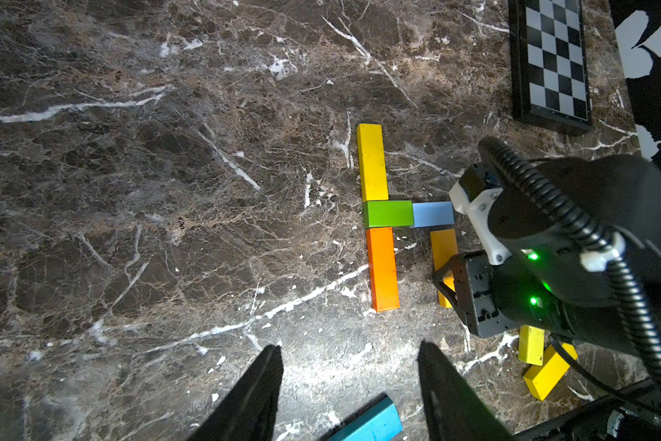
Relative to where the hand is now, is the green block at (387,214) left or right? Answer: Right
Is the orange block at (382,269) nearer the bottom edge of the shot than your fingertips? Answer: No
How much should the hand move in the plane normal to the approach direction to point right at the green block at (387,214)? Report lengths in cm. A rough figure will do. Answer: 5 centimetres right and 5 centimetres down
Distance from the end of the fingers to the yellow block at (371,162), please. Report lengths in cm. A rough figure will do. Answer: 24 centimetres
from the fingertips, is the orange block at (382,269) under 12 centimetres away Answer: No
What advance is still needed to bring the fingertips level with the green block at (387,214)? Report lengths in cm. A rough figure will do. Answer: 20 centimetres
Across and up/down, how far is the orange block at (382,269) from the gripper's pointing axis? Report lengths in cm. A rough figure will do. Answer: 4 centimetres right and 10 centimetres down
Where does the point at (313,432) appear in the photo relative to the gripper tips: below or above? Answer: Below
